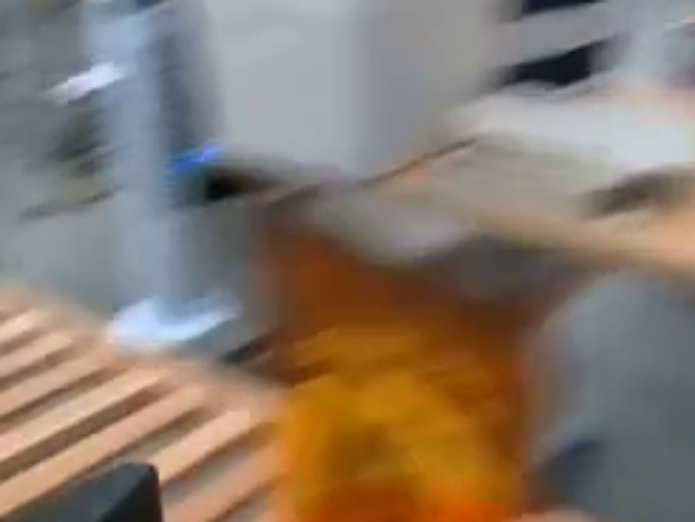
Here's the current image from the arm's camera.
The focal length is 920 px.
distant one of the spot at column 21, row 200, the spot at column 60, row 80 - the spot at column 60, row 80
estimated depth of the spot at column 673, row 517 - 173 centimetres
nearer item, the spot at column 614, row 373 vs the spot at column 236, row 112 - the spot at column 236, row 112
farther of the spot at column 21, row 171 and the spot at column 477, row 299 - the spot at column 21, row 171
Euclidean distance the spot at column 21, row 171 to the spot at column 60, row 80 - 63 centimetres
